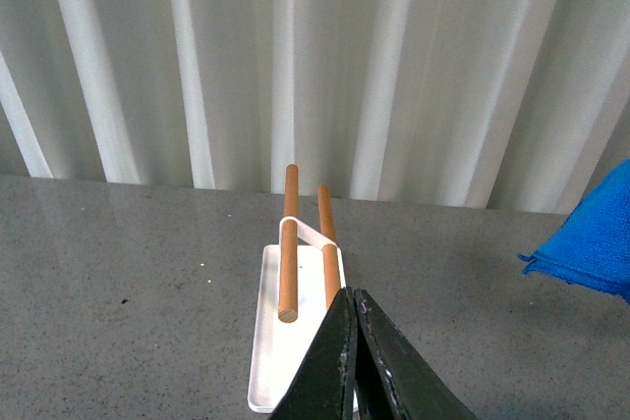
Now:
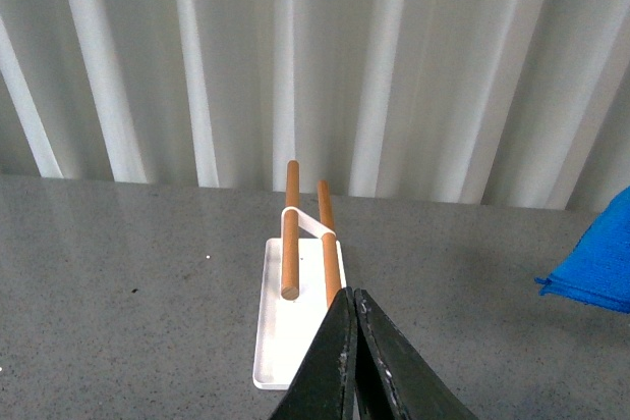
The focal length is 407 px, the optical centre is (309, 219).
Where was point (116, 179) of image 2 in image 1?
[108, 180]
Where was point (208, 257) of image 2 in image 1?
[202, 264]
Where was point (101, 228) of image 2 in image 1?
[91, 233]
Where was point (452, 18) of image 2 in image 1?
[461, 15]
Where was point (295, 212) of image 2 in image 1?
[294, 222]
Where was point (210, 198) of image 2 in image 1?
[205, 200]
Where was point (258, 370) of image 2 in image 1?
[253, 391]
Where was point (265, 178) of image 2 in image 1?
[263, 180]
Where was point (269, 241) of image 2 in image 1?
[266, 247]
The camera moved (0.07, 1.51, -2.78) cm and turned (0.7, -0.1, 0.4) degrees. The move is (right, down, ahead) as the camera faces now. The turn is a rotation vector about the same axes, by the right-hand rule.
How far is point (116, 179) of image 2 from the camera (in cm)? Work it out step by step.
Match in image 1: (108, 180)
Lens distortion: small
With the camera's turn undone = (108, 180) rotated by (-0.7, 0.1, -0.4) degrees = (109, 186)
Parallax in x = 109 - 116 = -7 px, too small to triangulate
Depth by eye ≈ 77.5 cm
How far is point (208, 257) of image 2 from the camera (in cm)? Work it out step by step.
Match in image 1: (202, 264)
Lens distortion: small
With the camera's turn undone = (202, 264) rotated by (-0.7, 0.1, -0.4) degrees = (203, 270)
Parallax in y = 270 - 257 = 13 px
Pixels from centre = 270 - 219 = 51 px
Depth = (focal length * move down - pixels from centre * move ahead) / parallax = (407 * 1.51 - 51 * (-2.78)) / 13 = (614.57 - (-141.78)) / 13 = 756.35 / 13 = 58.2 cm
